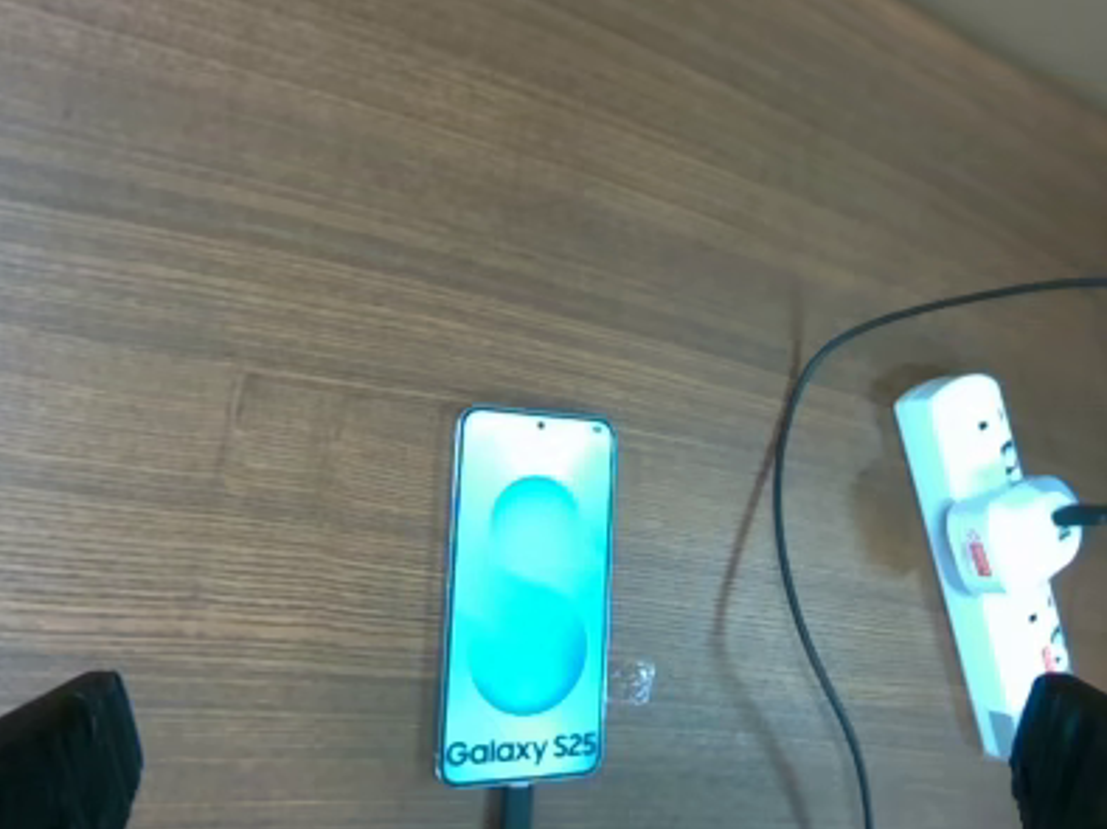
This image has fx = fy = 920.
Tell me the distance from the viewpoint to the phone.
A: 1.578m B: 0.755m C: 3.298m D: 0.361m

D

I'm curious how long the phone is.
A: 0.146m B: 0.091m

A

